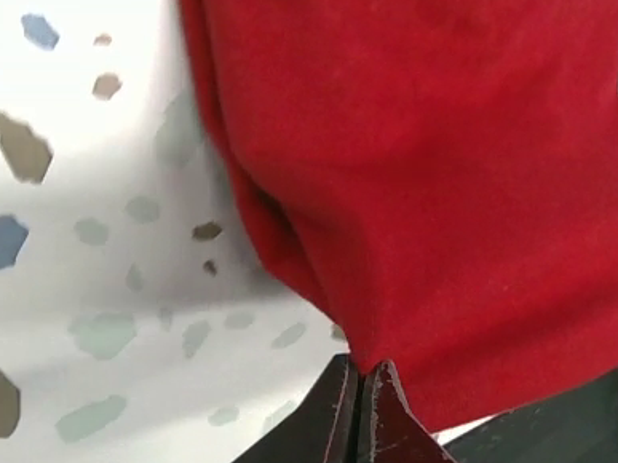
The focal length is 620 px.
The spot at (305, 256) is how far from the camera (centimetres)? approximately 20.6 cm
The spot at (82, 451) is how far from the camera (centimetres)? approximately 19.8 cm
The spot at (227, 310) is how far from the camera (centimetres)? approximately 22.1 cm
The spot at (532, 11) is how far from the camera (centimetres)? approximately 27.9 cm
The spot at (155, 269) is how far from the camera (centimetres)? approximately 20.3 cm
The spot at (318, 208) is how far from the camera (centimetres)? approximately 19.9 cm
